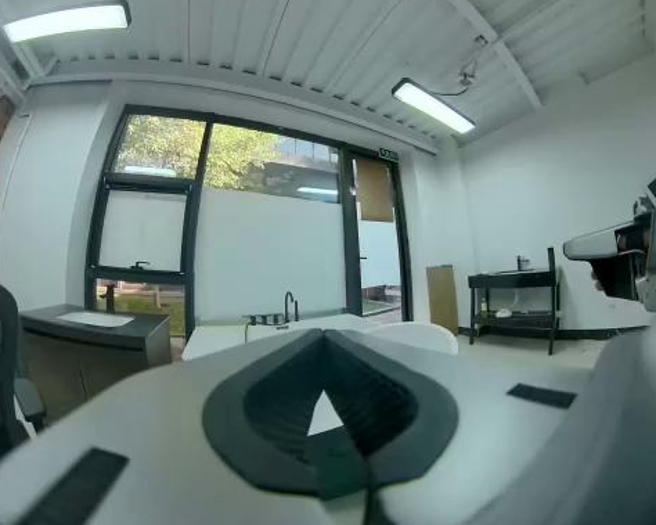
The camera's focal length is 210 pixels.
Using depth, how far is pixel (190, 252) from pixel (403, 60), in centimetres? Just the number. 338.0
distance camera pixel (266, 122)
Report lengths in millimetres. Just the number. 2474
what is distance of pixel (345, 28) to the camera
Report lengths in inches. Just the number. 50.6
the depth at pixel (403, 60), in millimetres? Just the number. 1687
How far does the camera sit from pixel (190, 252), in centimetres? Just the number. 210.0
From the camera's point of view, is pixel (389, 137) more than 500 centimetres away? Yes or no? no
